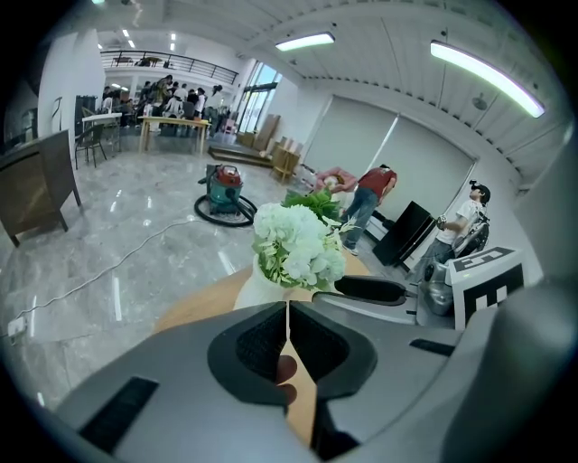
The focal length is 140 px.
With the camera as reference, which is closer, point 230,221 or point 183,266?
point 183,266

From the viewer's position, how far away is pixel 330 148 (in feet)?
9.789

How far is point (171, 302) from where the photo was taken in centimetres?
58.8

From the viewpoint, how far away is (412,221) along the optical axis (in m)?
1.599

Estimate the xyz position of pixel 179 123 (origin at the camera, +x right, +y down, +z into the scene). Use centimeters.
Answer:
(-197.4, -199.9, 170.2)

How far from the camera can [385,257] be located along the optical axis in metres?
1.940

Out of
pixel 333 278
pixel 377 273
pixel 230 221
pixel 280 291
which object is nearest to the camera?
pixel 333 278

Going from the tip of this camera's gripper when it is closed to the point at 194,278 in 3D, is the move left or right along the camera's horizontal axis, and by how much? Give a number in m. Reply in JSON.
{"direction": "left", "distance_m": 0.605}

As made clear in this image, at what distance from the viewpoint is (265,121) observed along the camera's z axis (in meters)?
3.712

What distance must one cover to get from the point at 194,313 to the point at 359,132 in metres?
3.766

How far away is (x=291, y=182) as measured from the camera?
3263 millimetres

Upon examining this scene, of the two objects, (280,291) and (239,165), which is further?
(239,165)

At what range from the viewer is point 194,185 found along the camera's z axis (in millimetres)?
1552

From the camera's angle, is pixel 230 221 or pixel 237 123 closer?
pixel 230 221

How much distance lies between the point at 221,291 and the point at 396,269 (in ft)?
8.937

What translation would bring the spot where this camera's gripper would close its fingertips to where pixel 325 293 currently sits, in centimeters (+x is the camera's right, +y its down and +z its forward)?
(3.3, 1.2, 2.7)

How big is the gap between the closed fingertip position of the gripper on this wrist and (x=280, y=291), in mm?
87

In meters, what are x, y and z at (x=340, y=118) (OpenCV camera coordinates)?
(1.278, -2.795, 2.640)

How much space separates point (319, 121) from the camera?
9.648 ft

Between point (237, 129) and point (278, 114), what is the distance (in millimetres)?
2988

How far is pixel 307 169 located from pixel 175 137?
10.657 ft

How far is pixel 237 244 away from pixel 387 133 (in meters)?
3.449

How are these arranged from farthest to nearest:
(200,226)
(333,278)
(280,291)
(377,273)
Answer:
(377,273), (200,226), (280,291), (333,278)

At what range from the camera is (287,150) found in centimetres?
250.0

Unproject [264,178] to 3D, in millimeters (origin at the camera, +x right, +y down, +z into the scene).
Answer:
(-494, -1151, 2774)

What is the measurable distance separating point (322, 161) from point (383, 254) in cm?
255.9

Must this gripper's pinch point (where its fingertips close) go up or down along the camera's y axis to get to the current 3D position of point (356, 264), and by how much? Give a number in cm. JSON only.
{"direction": "down", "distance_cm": 13.7}
